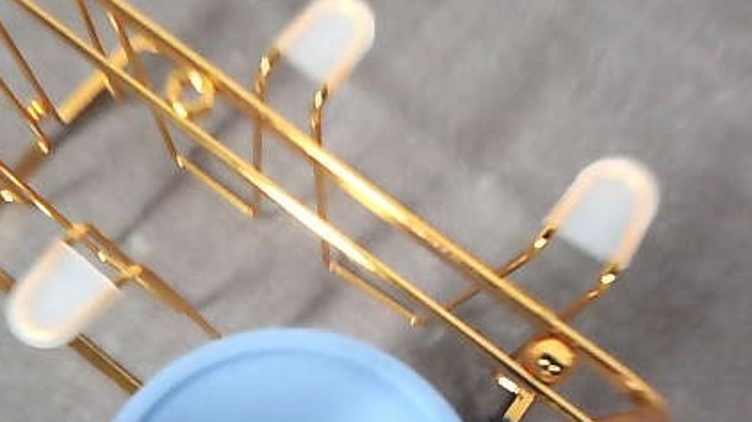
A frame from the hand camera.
Measure the width of the peg located at (x=68, y=291) from the image. Report lengths in centimetres.
Answer:
roughly 2.3 centimeters
From this vantage point, how far off is the peg located at (x=68, y=291) in centimetres?
Answer:
roughly 18.8 centimeters
